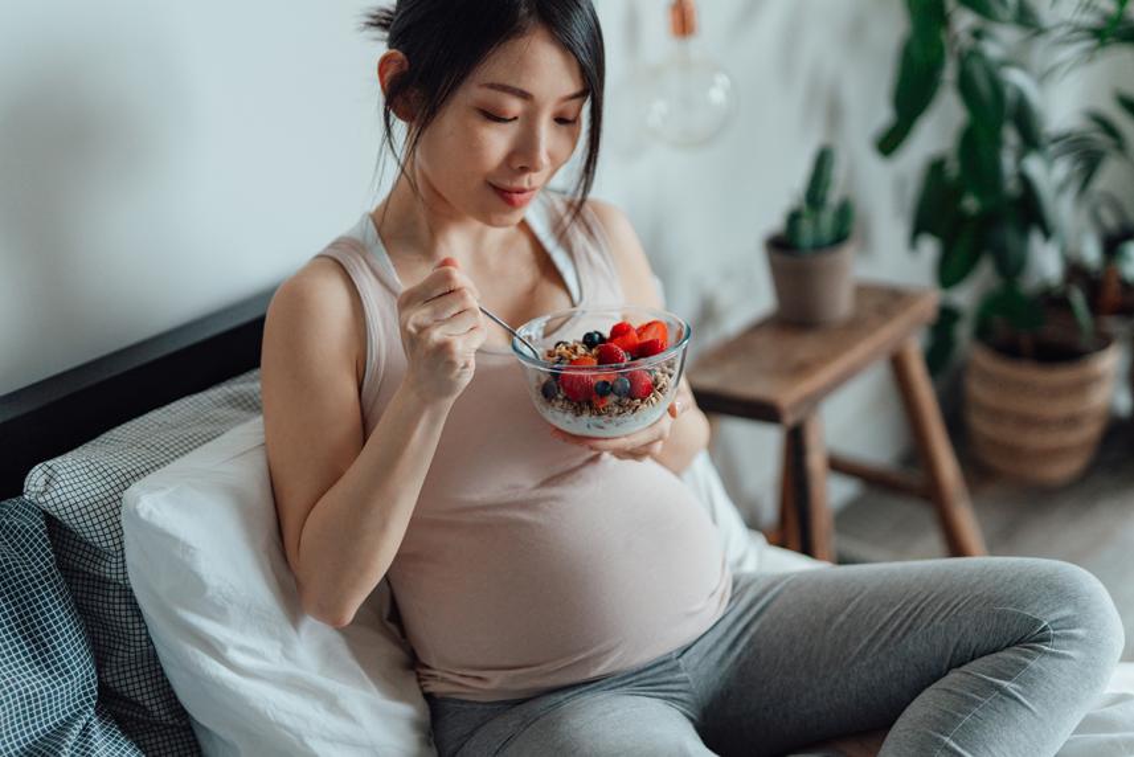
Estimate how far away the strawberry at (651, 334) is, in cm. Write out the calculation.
Edge pixels: (636, 334), (669, 334)
Actual size ≈ 3.2 cm
Apparent size = 669 - 636 = 33 px
Focal length ≈ 1190 px
Distance from the camera = focal length · actual size / apparent size = 1190 · 3.2 / 33 = 115.4 cm
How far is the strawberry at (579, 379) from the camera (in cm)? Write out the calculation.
Edge pixels: (577, 359), (577, 401)
Actual size ≈ 4.0 cm
Apparent size = 401 - 359 = 42 px
Distance from the camera = focal length · actual size / apparent size = 1190 · 4.0 / 42 = 113.3 cm
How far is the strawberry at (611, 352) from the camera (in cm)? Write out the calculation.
Edge pixels: (595, 354), (626, 354)
Actual size ≈ 3.0 cm
Apparent size = 626 - 595 = 31 px
Distance from the camera = focal length · actual size / apparent size = 1190 · 3.0 / 31 = 115.2 cm
